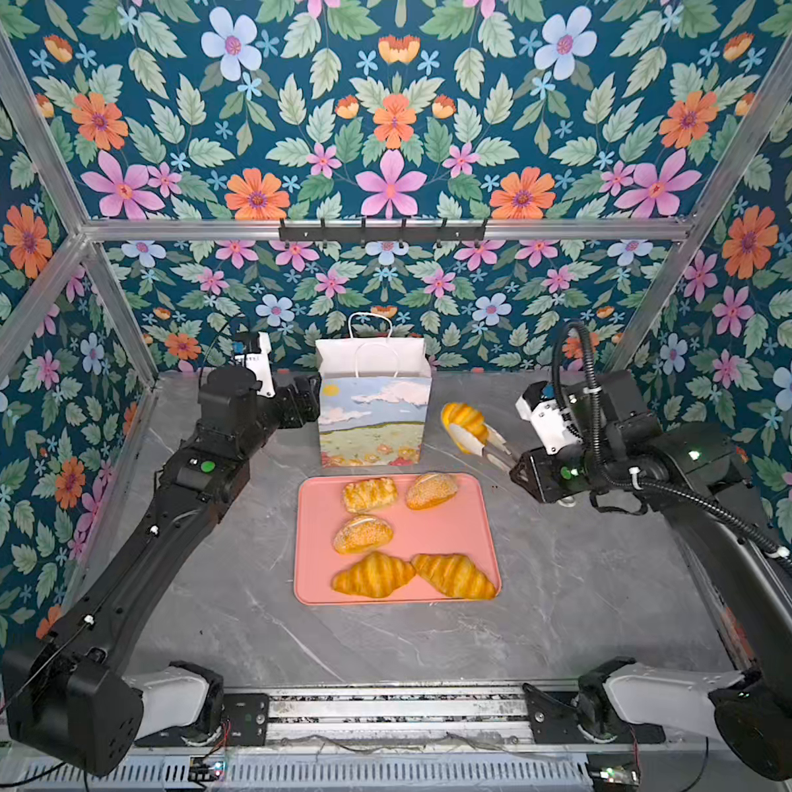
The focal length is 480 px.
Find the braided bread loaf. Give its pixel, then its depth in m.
(360, 496), 0.963 m
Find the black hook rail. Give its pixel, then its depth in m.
(363, 231), 0.922 m
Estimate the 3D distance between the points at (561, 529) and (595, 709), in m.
0.36
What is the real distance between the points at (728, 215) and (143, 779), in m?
1.36
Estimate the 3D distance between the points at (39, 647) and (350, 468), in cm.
70.4
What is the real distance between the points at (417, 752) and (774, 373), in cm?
83.4
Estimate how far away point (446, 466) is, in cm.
106.3
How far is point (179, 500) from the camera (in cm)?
51.6
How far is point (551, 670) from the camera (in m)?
0.81
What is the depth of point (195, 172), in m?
0.88
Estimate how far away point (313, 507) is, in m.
1.00
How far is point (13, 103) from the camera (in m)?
0.77
